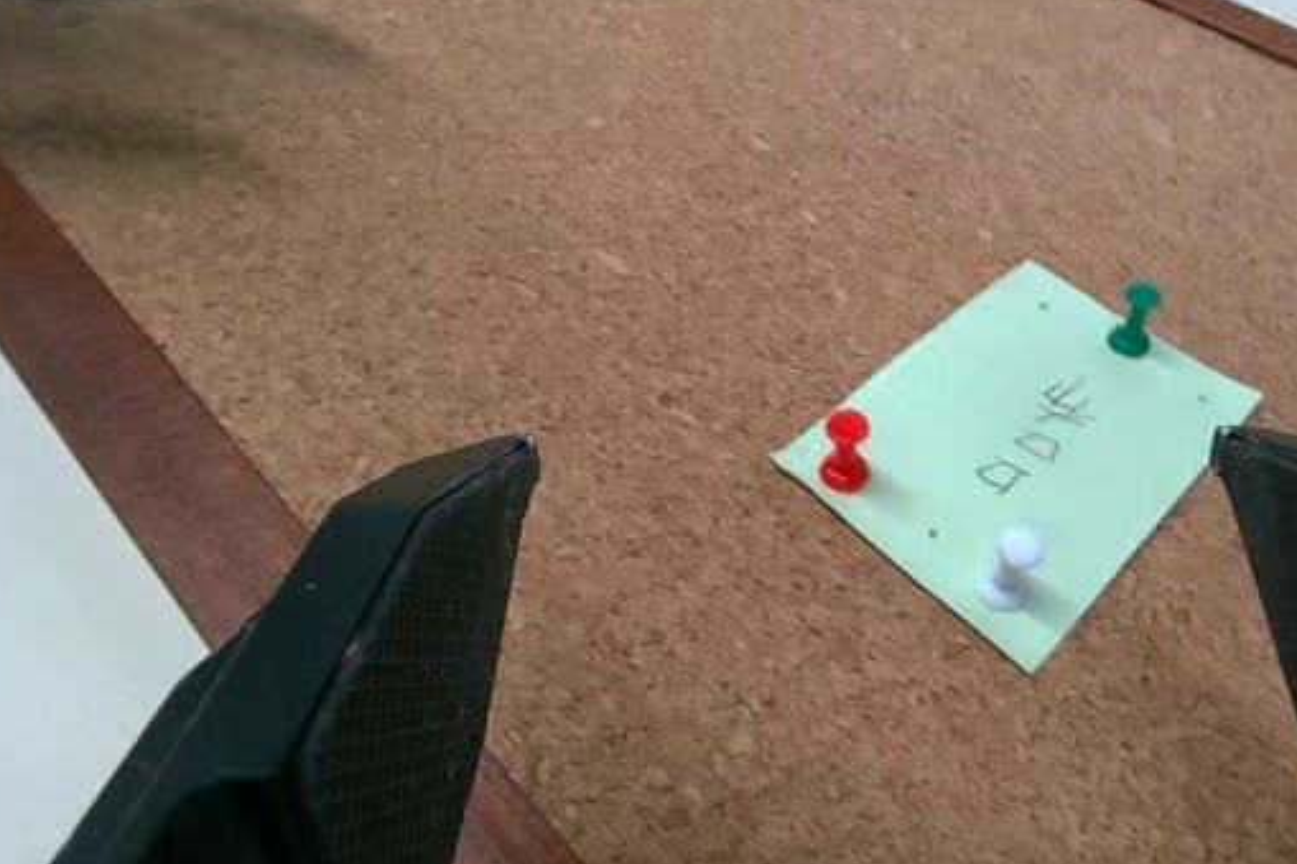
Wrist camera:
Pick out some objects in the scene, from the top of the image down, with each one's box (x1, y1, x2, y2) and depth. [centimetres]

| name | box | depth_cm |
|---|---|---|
| green paper note | [775, 263, 1261, 673] | 17.2 |
| green push pin | [1108, 283, 1162, 357] | 18.2 |
| red push pin | [818, 408, 869, 494] | 15.8 |
| white push pin | [978, 528, 1045, 612] | 13.7 |

